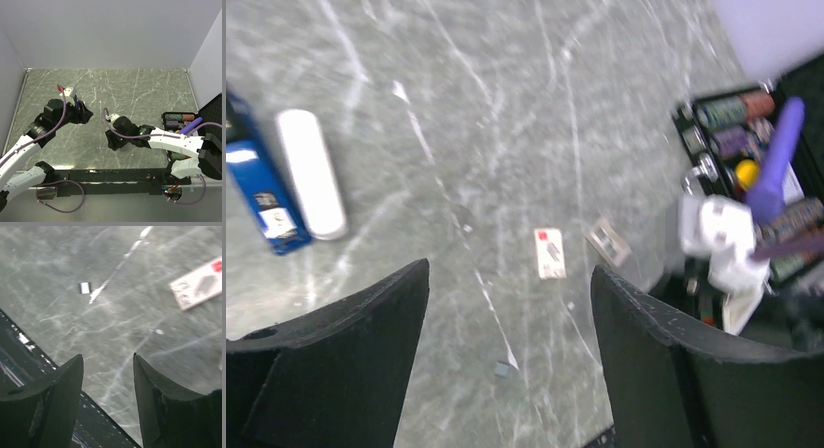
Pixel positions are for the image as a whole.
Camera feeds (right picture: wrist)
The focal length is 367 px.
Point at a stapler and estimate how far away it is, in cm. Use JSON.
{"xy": [261, 193], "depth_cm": 27.7}
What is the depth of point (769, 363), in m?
0.042
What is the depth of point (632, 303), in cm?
10.0
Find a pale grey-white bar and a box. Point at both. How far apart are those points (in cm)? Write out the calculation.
Pale grey-white bar: at (310, 172), depth ≈ 29.2 cm
Box: at (608, 241), depth ≈ 44.6 cm
Difference in the image plane ≈ 28.2 cm
Depth difference = 44.6 - 29.2 = 15.4 cm
Distance = √(difference in the image plane² + depth difference²) = √(28.2² + 15.4²) = 32.1 cm
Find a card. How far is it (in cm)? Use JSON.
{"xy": [549, 252], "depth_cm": 39.1}
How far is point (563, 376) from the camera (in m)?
0.384
